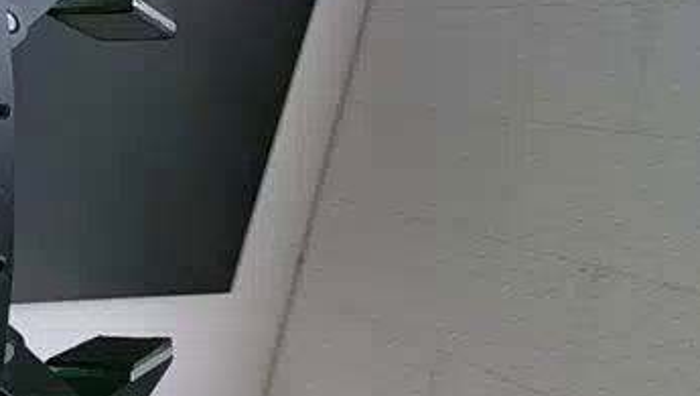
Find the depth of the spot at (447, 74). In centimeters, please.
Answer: Roughly 116.3 centimeters
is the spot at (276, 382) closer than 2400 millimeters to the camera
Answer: Yes
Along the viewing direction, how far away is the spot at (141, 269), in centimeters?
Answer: Roughly 93.5 centimeters
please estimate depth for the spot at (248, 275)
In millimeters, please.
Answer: Roughly 1201 millimeters
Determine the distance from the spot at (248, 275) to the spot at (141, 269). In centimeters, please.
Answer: Roughly 31.6 centimeters
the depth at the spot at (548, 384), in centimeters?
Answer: Roughly 91.5 centimeters
